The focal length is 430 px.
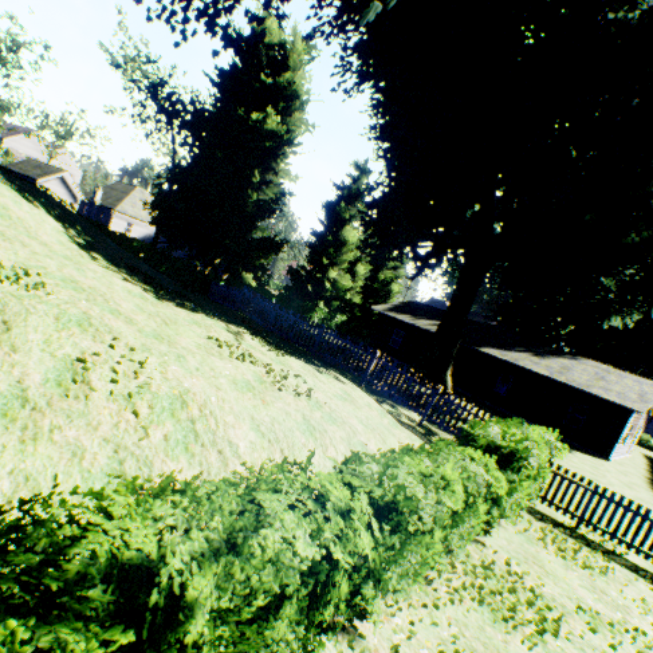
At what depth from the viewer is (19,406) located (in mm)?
4865

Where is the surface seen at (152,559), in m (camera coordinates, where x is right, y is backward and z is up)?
(-1.05, -2.46, -1.40)

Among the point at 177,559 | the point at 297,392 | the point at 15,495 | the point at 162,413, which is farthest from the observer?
the point at 297,392

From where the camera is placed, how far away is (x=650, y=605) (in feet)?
28.3

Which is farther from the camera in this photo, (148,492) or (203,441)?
(203,441)

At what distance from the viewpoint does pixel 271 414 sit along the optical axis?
780 centimetres

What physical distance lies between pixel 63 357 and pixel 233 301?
17.8 m

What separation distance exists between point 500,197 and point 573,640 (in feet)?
92.8

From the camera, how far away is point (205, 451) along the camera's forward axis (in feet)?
20.0

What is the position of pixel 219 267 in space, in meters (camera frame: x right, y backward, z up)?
(-10.56, -42.02, 5.65)

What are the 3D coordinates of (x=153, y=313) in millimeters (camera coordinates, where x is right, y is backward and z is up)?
(-3800, -9298, 270)

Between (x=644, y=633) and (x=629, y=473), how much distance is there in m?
22.0

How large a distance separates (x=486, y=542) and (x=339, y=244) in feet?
119

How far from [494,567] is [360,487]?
447 cm

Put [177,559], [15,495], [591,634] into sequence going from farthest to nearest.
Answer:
[591,634] → [15,495] → [177,559]

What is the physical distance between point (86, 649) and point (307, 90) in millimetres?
42367

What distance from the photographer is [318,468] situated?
25.0 feet

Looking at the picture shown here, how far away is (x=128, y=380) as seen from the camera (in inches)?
242

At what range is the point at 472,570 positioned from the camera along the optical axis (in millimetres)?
7140

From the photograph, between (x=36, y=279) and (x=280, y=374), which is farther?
(x=280, y=374)

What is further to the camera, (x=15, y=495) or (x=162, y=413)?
(x=162, y=413)

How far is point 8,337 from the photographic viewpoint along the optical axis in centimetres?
556

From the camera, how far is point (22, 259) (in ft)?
26.4
